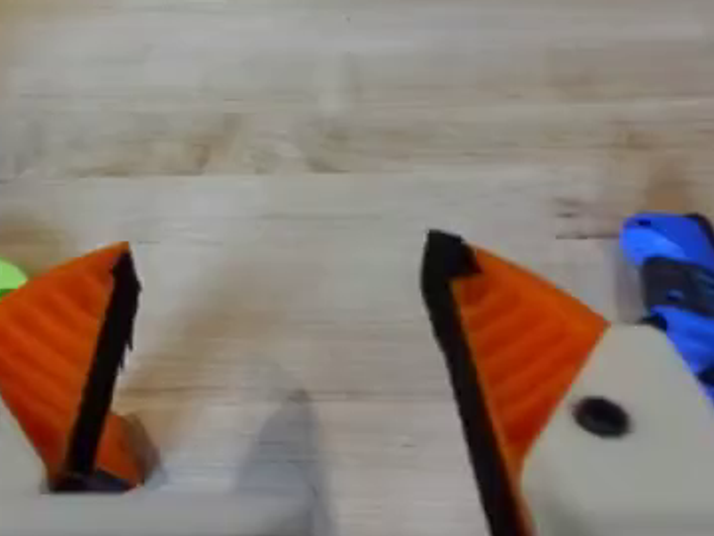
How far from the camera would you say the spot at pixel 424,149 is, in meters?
0.45 m

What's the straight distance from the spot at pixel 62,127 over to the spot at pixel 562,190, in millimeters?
320 mm

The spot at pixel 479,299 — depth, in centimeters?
16 cm

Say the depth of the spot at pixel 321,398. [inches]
15 in

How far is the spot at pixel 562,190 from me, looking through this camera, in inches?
18 in

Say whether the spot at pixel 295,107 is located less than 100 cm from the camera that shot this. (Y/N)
Y

